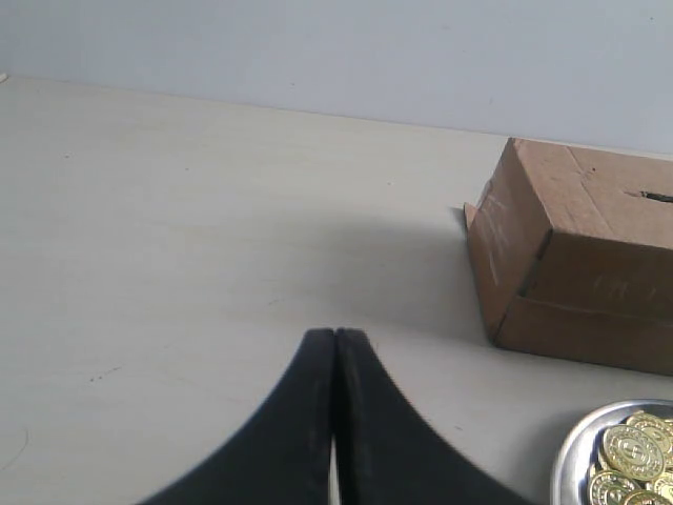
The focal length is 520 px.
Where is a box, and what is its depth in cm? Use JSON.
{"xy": [574, 259], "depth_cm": 31.8}
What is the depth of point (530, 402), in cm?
33.5
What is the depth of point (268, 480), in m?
0.062
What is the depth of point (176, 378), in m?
0.316
